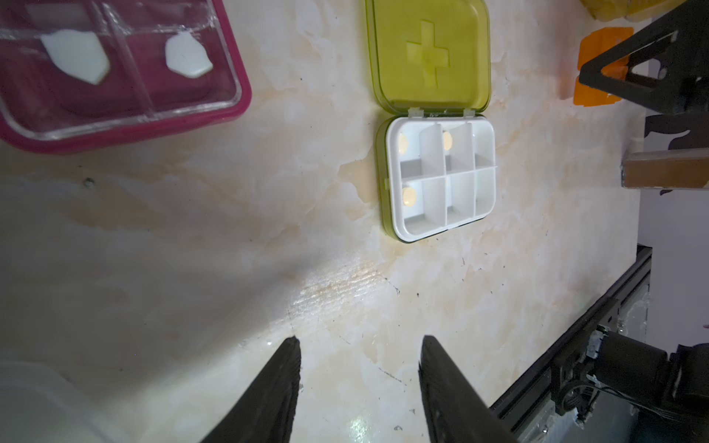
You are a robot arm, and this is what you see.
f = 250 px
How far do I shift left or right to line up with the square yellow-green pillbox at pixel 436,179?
It's 4.9 cm to the right.

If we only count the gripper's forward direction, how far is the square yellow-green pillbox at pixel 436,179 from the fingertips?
8.1 cm from the fingertips.

